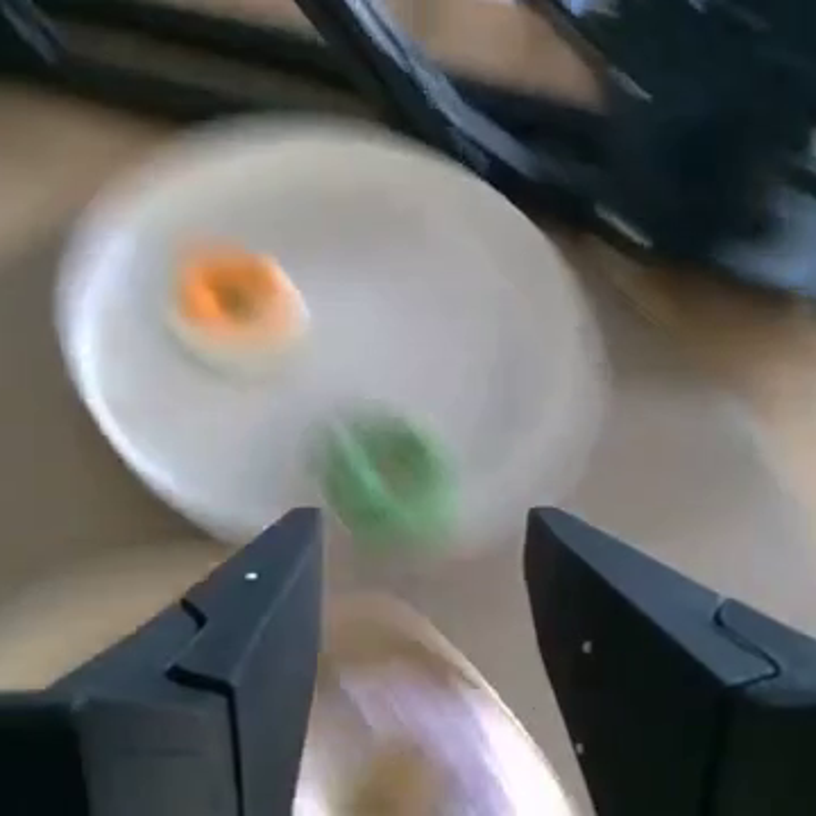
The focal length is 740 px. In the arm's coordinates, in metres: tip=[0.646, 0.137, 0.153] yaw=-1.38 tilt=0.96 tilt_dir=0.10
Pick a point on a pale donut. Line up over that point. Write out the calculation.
Pale donut: at (388, 726)
Going straight down, the gripper lands at: (360, 700)
Error right in the image ≈ 0.007 m
Error up in the image ≈ -0.007 m
Image right, in the arm's axes = (cos(yaw), sin(yaw)) = (cos(-1.38), sin(-1.38)) = (0.190, -0.982)
Image up, in the arm's axes = (-sin(yaw), cos(yaw)) = (0.982, 0.190)
Move = error right · image right + error up · image up = 0.007 · (0.190, -0.982) + (-0.007) · (0.982, 0.190) = (-0.006, -0.008) m
Target = tip + move = (0.646, 0.137) + (-0.006, -0.008) = (0.640, 0.129) m
Distance to move = √((-0.006)² + (-0.008)²) = 0.010 m
Lined up before the move (within 0.02 m)? 0.010 < 0.02, so yes
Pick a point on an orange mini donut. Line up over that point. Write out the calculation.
Orange mini donut: at (236, 300)
Going straight down, the gripper lands at: (360, 700)
Error right in the image ≈ -0.047 m
Error up in the image ≈ 0.147 m
Image right, in the arm's axes = (cos(yaw), sin(yaw)) = (cos(-1.38), sin(-1.38)) = (0.190, -0.982)
Image up, in the arm's axes = (-sin(yaw), cos(yaw)) = (0.982, 0.190)
Move = error right · image right + error up · image up = -0.047 · (0.190, -0.982) + 0.147 · (0.982, 0.190) = (0.135, 0.074) m
Target = tip + move = (0.646, 0.137) + (0.135, 0.074) = (0.781, 0.211) m
Distance to move = √(0.135² + 0.074²) = 0.154 m
Lined up before the move (within 0.02 m)? 0.154 ≥ 0.02, so no
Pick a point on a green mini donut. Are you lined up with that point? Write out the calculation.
Green mini donut: at (388, 468)
Going straight down, the gripper lands at: (360, 700)
Error right in the image ≈ 0.011 m
Error up in the image ≈ 0.078 m
Image right, in the arm's axes = (cos(yaw), sin(yaw)) = (cos(-1.38), sin(-1.38)) = (0.190, -0.982)
Image up, in the arm's axes = (-sin(yaw), cos(yaw)) = (0.982, 0.190)
Move = error right · image right + error up · image up = 0.011 · (0.190, -0.982) + 0.078 · (0.982, 0.190) = (0.079, 0.004) m
Target = tip + move = (0.646, 0.137) + (0.079, 0.004) = (0.725, 0.141) m
Distance to move = √(0.079² + 0.004²) = 0.079 m
Lined up (within 0.02 m)? 0.079 ≥ 0.02, so no
